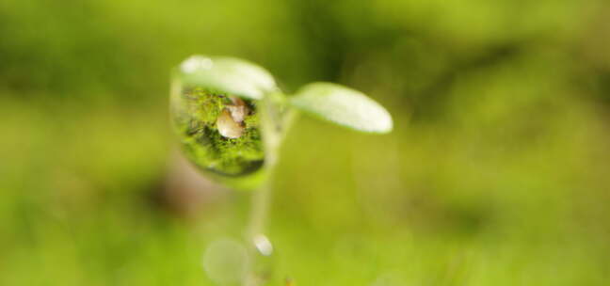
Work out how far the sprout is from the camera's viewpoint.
4.3 cm
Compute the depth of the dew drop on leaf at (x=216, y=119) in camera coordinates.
4.2 cm
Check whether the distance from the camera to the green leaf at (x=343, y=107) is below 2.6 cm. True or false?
false
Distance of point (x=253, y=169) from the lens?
4.5 cm
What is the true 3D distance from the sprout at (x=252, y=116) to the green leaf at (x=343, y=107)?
0.5 cm
